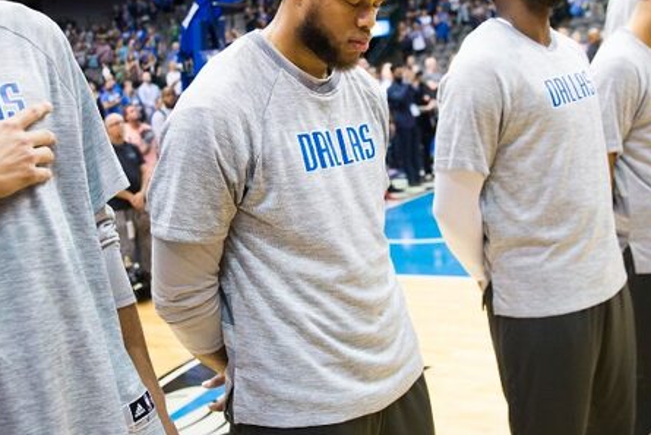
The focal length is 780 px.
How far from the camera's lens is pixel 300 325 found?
68.1 inches

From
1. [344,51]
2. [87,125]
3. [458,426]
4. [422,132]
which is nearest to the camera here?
[87,125]

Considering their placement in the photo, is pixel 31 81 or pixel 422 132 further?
pixel 422 132

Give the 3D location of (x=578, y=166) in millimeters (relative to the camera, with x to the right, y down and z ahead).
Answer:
(720, -149, 2238)

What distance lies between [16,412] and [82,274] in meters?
0.26

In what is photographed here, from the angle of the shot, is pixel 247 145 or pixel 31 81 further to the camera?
pixel 247 145

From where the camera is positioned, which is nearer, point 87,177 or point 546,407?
point 87,177

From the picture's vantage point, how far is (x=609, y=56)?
2.72m

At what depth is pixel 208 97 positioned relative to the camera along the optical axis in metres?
1.74

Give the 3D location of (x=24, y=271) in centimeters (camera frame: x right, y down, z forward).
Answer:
(-50, 9, 127)

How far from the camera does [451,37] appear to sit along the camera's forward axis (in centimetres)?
2114

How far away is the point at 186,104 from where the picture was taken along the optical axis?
176 centimetres

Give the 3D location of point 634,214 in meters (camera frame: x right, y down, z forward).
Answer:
(1.06, -0.01, 2.73)

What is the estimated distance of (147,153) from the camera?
24.4 feet

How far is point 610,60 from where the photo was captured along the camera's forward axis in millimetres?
2693

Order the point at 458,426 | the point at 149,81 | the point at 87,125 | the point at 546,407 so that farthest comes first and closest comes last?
the point at 149,81, the point at 458,426, the point at 546,407, the point at 87,125

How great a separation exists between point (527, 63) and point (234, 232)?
3.31ft

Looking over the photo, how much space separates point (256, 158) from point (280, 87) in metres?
0.19

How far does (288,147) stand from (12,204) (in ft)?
2.18

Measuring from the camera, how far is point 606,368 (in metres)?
2.35

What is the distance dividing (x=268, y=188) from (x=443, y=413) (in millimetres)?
2544

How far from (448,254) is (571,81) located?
5164mm

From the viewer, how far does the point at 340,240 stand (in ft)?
5.84
